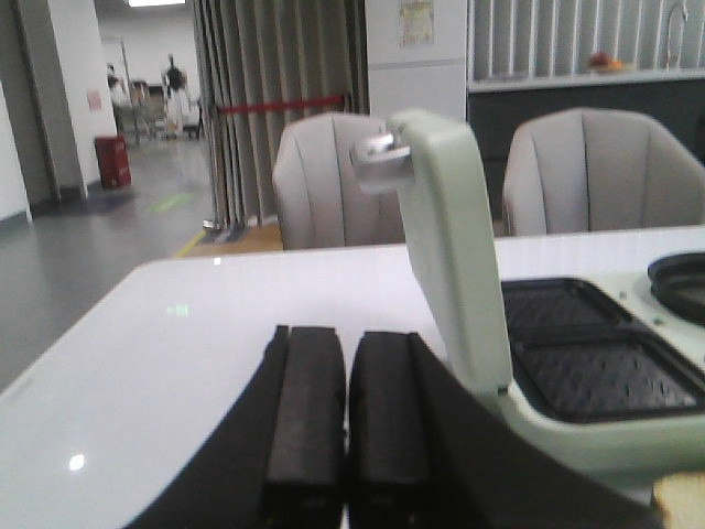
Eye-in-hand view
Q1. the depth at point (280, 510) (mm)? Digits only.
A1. 73

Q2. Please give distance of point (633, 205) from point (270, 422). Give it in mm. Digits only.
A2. 1428

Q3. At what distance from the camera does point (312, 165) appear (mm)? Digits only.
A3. 1699

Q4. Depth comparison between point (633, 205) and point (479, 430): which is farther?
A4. point (633, 205)

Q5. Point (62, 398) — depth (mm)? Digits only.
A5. 519

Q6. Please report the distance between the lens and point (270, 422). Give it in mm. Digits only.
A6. 82

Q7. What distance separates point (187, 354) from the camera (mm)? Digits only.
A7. 591

